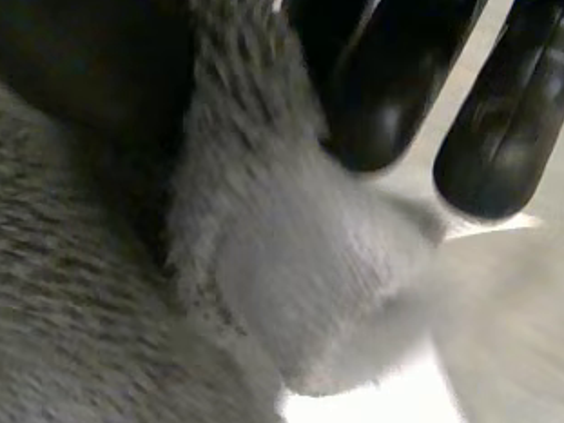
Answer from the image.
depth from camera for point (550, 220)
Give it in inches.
23.3 inches

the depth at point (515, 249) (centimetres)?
60.3 centimetres

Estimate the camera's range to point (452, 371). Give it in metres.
0.613 metres

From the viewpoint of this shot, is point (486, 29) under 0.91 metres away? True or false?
true

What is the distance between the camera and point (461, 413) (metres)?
0.601 metres

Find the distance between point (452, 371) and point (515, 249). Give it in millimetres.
117 millimetres

